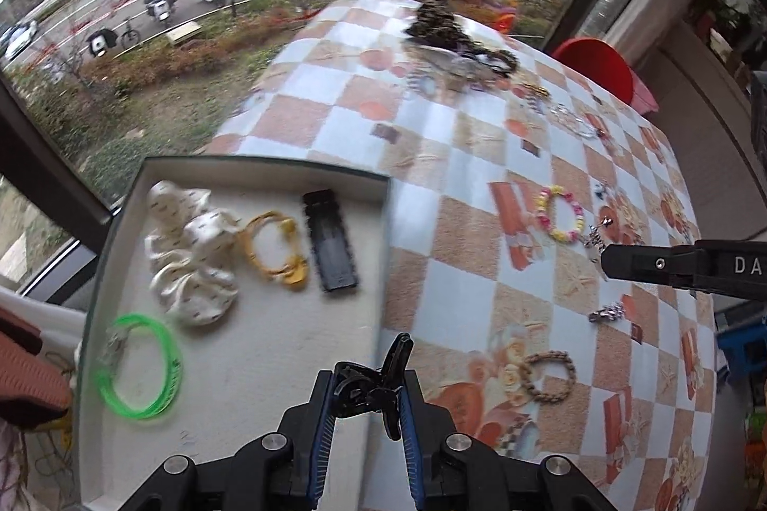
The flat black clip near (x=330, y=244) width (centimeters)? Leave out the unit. 2.8
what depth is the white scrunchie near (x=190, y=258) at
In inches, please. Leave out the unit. 7.9
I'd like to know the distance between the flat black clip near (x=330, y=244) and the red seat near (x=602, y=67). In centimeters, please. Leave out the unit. 115.1
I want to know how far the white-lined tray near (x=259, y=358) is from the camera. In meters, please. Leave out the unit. 0.212
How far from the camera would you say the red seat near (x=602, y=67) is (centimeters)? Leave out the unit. 65.8
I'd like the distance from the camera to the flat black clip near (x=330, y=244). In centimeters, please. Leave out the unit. 23.7
